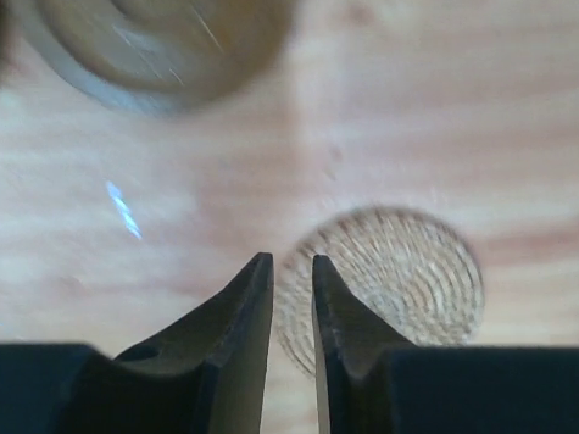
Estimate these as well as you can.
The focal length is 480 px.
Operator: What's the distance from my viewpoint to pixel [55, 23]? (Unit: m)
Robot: 0.18 m
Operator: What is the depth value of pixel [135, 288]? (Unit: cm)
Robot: 24 cm
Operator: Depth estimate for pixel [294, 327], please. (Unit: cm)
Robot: 25 cm
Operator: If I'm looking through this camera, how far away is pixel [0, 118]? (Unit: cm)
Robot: 20 cm
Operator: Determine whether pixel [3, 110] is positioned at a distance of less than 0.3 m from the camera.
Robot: yes
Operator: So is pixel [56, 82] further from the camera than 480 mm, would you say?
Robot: no
